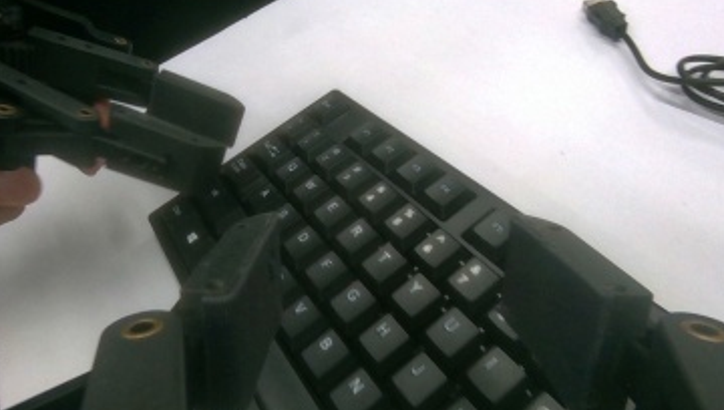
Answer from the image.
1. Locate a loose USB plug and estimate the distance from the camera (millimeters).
column 604, row 11, 268 mm
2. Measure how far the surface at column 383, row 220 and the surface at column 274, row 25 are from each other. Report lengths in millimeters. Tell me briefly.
I'd say 261 mm.
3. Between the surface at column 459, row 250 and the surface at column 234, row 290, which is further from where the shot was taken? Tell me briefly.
The surface at column 459, row 250 is more distant.
